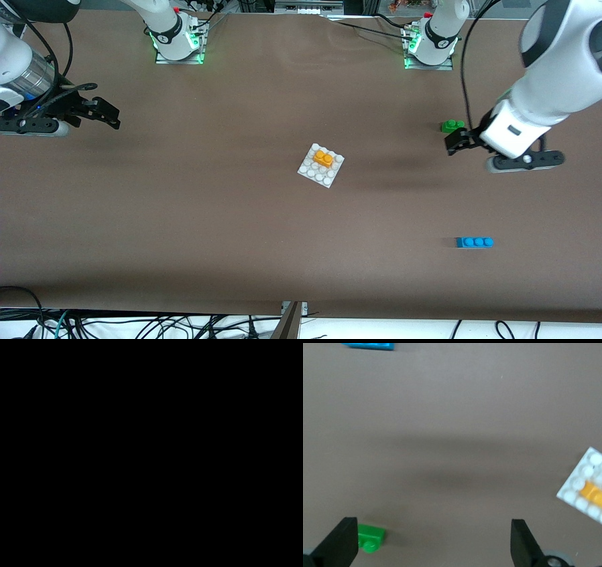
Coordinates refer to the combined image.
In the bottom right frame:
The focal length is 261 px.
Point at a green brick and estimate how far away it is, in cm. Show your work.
Location: (371, 537)
Opposite edges: (372, 525), (372, 552)
Size in pixels = 552 - 525 = 27 px
Real size ≈ 5.7 cm
Depth = focal length × real size / size in pixels = 261 × 5.7 / 27 = 55.1 cm
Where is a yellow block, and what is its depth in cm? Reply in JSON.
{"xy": [600, 497], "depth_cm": 51.3}
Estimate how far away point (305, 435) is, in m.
0.55
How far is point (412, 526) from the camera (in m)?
0.58
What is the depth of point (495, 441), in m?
0.55
